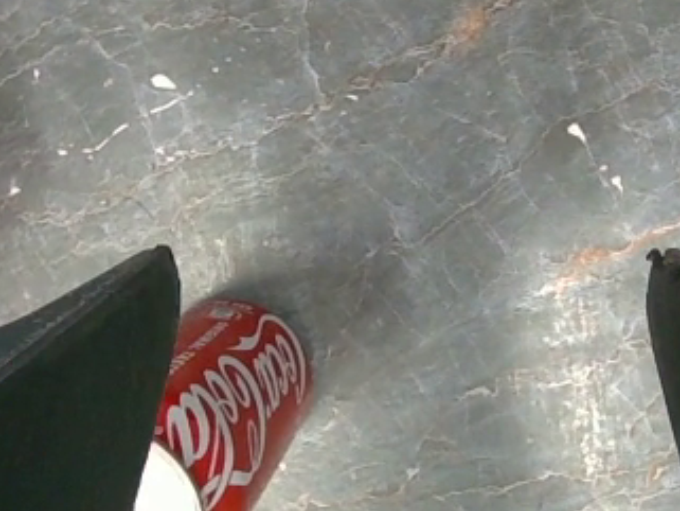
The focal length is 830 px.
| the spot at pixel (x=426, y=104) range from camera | 30.9 centimeters. |
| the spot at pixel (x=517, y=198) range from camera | 31.0 centimeters. |
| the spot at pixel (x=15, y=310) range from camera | 35.7 centimeters. |
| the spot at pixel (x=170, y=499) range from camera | 23.0 centimeters. |
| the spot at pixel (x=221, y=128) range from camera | 32.6 centimeters. |
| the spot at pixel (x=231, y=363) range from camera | 27.4 centimeters. |
